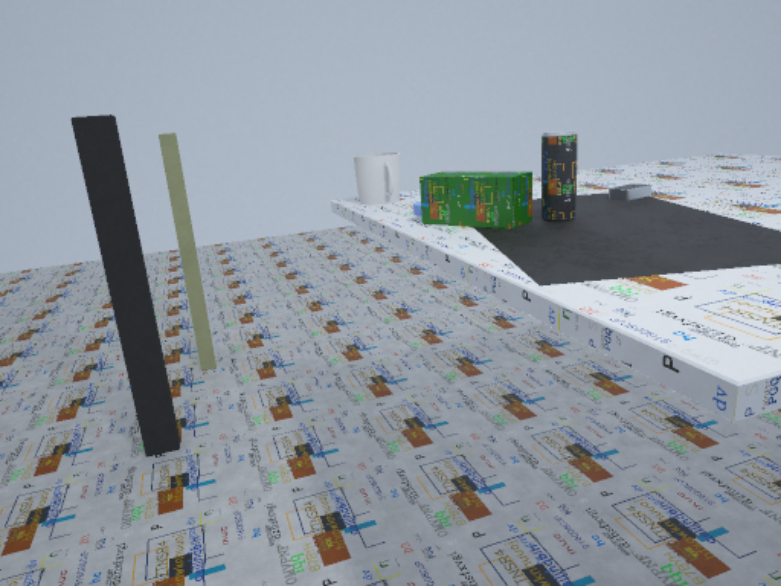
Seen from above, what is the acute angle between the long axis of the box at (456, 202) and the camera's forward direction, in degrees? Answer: 52 degrees.
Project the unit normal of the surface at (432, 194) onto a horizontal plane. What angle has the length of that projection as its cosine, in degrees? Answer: 0 degrees.
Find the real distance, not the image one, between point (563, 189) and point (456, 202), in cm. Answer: 16.2 cm.
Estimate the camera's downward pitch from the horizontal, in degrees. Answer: 17 degrees.
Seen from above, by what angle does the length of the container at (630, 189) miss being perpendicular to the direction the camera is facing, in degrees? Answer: 33 degrees.
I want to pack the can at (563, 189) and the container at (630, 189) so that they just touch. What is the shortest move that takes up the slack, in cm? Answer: 17.4 cm.
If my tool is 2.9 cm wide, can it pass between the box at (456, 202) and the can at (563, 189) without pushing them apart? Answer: Nope.
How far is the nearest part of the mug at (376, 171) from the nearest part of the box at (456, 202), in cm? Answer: 19.8 cm.
